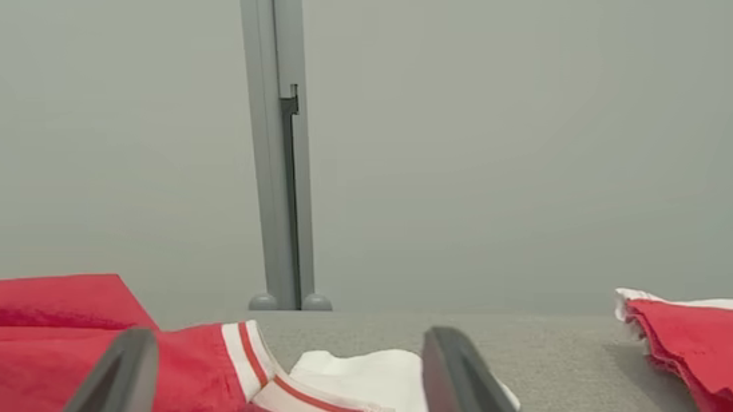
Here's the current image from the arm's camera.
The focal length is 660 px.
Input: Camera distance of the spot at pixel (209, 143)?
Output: 0.794 m from the camera.
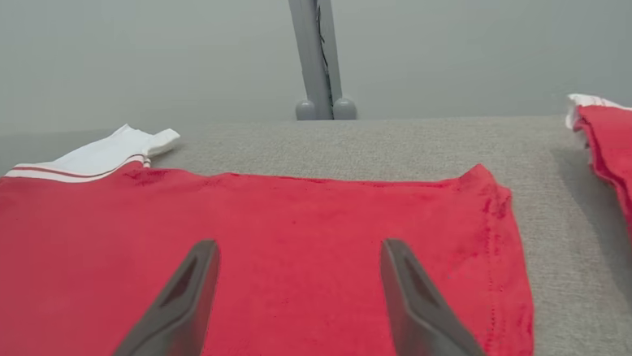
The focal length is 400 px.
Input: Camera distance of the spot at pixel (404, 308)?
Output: 0.081 m from the camera.
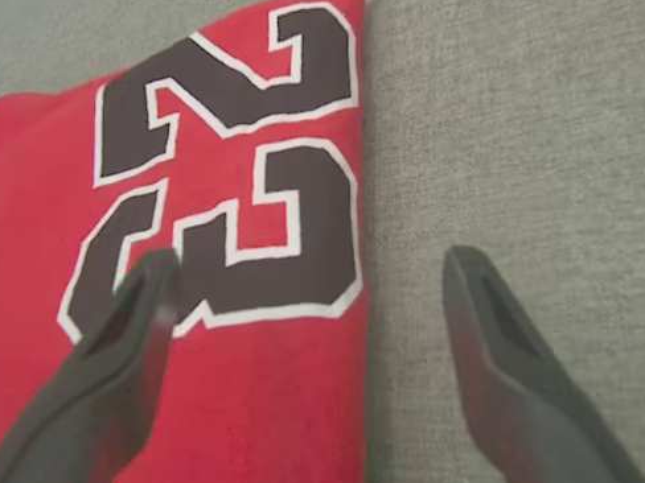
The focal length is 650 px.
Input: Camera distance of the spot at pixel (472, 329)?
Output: 0.088 m from the camera.
